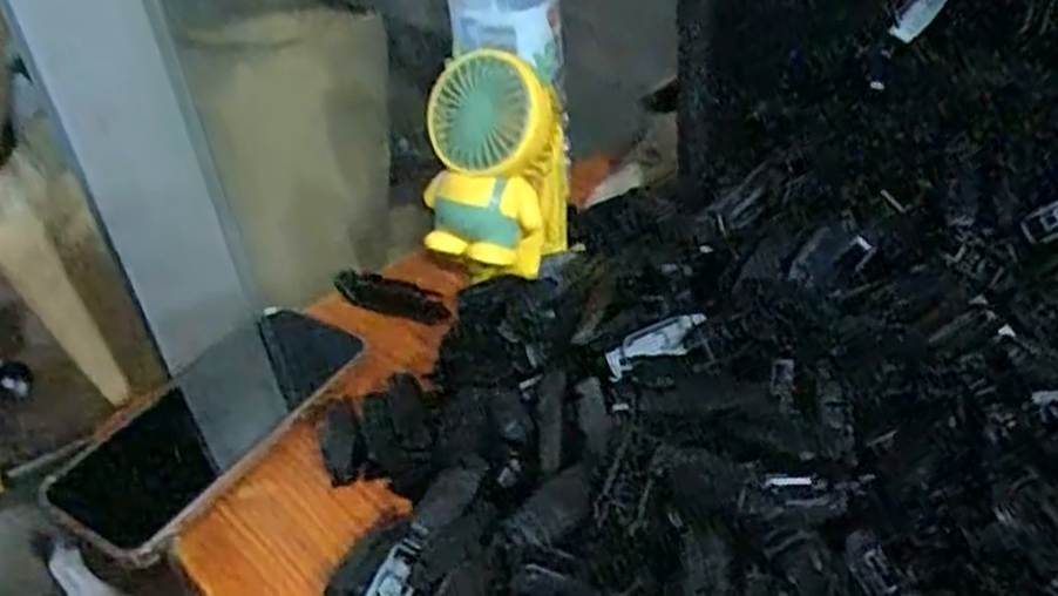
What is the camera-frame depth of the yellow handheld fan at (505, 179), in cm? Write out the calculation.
Edges: (485, 47), (485, 280)
Physical size across the view ~ 12.7 cm
Size in the image = 280 - 47 = 233 px
Focal length ~ 920 px
Distance = focal length * physical size / size in the image = 920 * 12.7 / 233 = 50.1 cm
